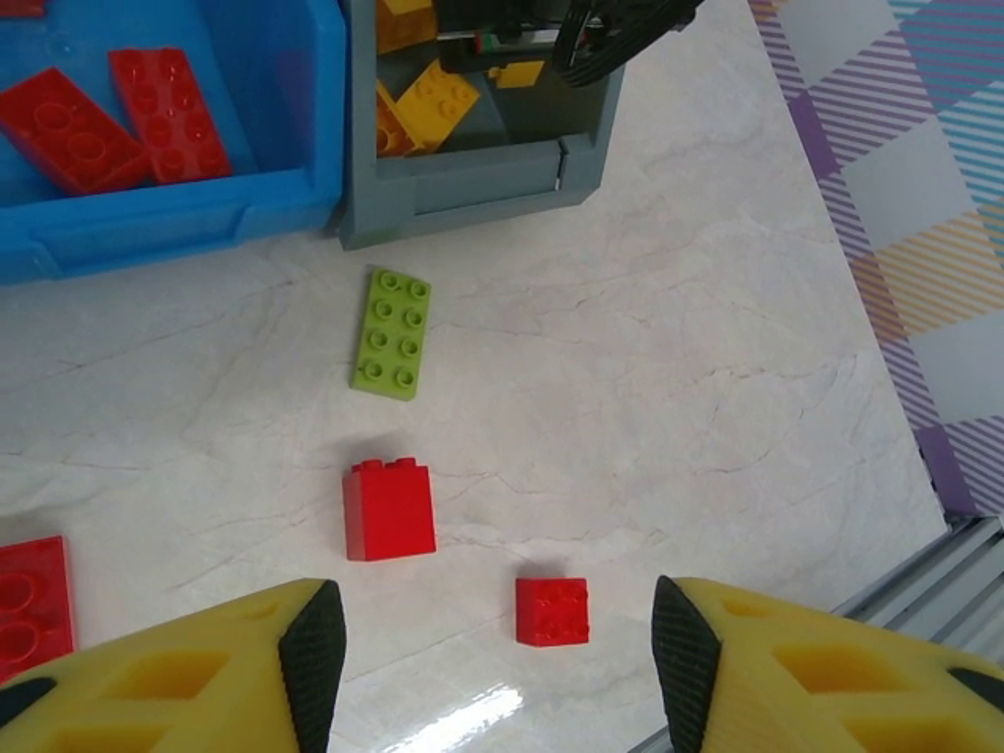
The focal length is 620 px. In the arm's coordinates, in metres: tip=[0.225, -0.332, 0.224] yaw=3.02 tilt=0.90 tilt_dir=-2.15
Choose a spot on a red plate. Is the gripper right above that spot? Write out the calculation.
Red plate: at (29, 604)
Going straight down, the gripper lands at: (260, 595)
Offset right in the picture ≈ -0.079 m
Offset up in the picture ≈ -0.003 m
Picture right, in the arm's axes = (cos(yaw), sin(yaw)) = (cos(3.02), sin(3.02)) = (-0.993, 0.121)
Picture up, in the arm's axes = (-sin(yaw), cos(yaw)) = (-0.121, -0.993)
Move = offset right × picture right + offset up × picture up = -0.079 × (-0.993, 0.121) + (-0.003) × (-0.121, -0.993) = (0.079, -0.007) m
Target = tip + move = (0.225, -0.332) + (0.079, -0.007) = (0.304, -0.339) m
Length of the move = √(0.079² + (-0.007)²) = 0.079 m
Lined up (within 0.02 m)? 0.079 ≥ 0.02, so no
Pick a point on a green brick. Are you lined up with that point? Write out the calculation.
Green brick: at (392, 331)
Going straight down, the gripper lands at: (260, 595)
Offset right in the picture ≈ 0.048 m
Offset up in the picture ≈ 0.125 m
Picture right, in the arm's axes = (cos(yaw), sin(yaw)) = (cos(3.02), sin(3.02)) = (-0.993, 0.121)
Picture up, in the arm's axes = (-sin(yaw), cos(yaw)) = (-0.121, -0.993)
Move = offset right × picture right + offset up × picture up = 0.048 × (-0.993, 0.121) + 0.125 × (-0.121, -0.993) = (-0.063, -0.118) m
Target = tip + move = (0.225, -0.332) + (-0.063, -0.118) = (0.162, -0.450) m
Length of the move = √((-0.063)² + (-0.118)²) = 0.134 m
Lined up (within 0.02 m)? 0.134 ≥ 0.02, so no
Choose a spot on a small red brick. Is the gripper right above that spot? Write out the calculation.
Small red brick: at (552, 611)
Going straight down, the gripper lands at: (260, 595)
Offset right in the picture ≈ 0.136 m
Offset up in the picture ≈ -0.009 m
Picture right, in the arm's axes = (cos(yaw), sin(yaw)) = (cos(3.02), sin(3.02)) = (-0.993, 0.121)
Picture up, in the arm's axes = (-sin(yaw), cos(yaw)) = (-0.121, -0.993)
Move = offset right × picture right + offset up × picture up = 0.136 × (-0.993, 0.121) + (-0.009) × (-0.121, -0.993) = (-0.134, 0.025) m
Target = tip + move = (0.225, -0.332) + (-0.134, 0.025) = (0.091, -0.307) m
Length of the move = √((-0.134)² + 0.025²) = 0.136 m
Lined up (within 0.02 m)? 0.136 ≥ 0.02, so no
